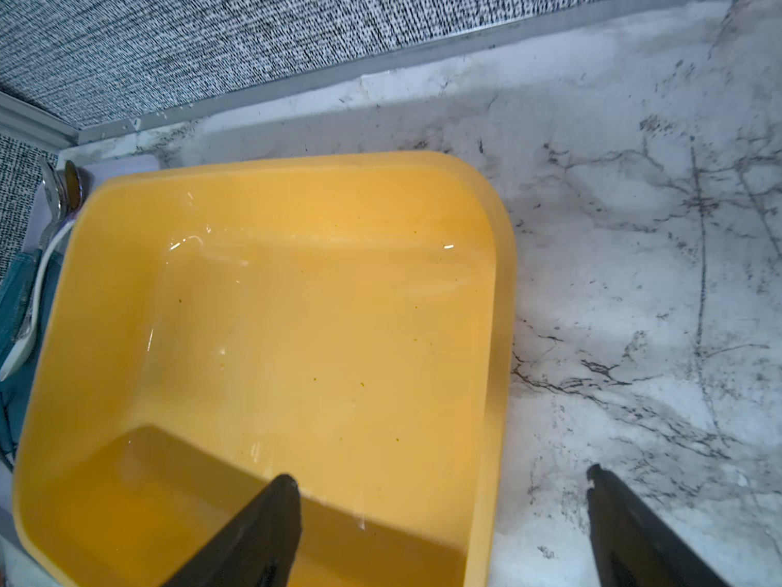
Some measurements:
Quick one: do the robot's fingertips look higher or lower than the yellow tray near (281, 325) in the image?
lower
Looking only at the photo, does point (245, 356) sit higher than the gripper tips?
yes
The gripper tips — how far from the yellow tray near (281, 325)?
201 millimeters
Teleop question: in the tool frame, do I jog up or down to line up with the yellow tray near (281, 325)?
down
